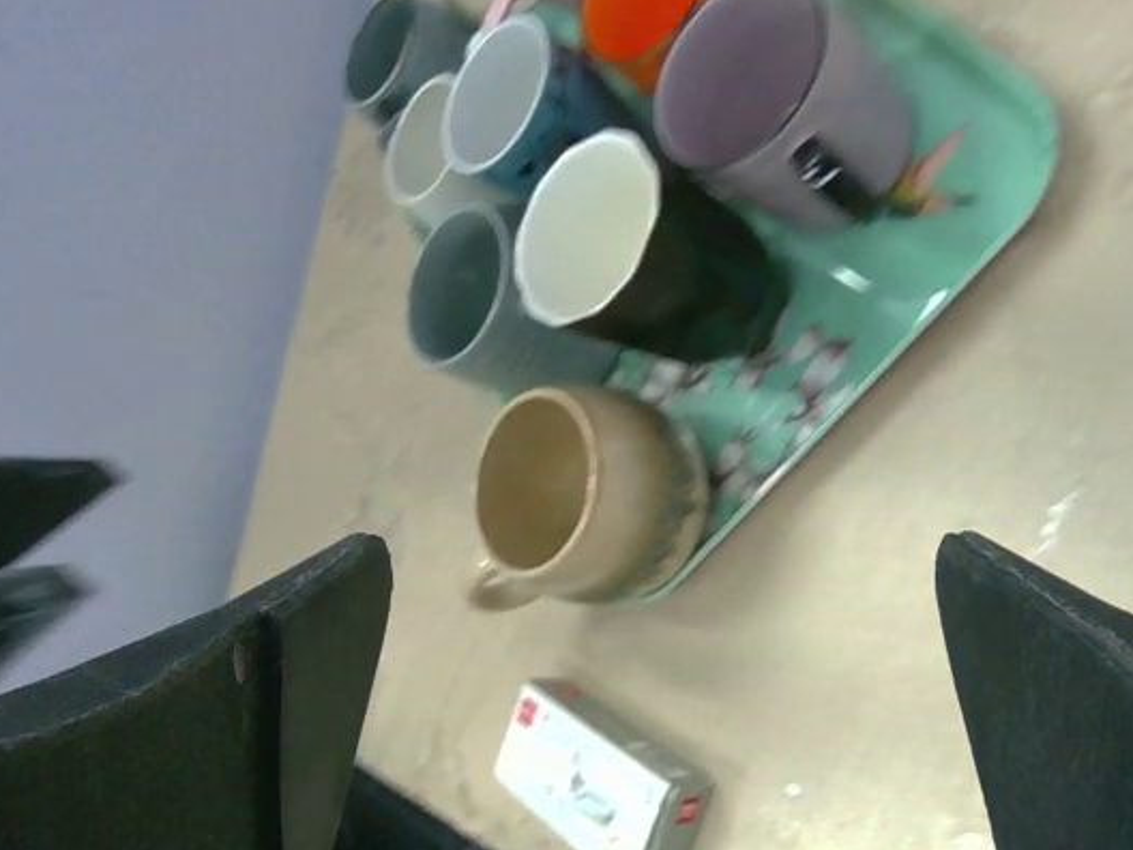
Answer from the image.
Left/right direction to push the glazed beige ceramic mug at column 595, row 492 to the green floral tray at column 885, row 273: right.
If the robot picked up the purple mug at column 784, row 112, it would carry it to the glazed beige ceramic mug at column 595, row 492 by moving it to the left in the frame.
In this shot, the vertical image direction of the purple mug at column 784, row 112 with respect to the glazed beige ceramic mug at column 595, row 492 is up.
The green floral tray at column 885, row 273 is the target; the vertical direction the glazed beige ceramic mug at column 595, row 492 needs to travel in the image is up.
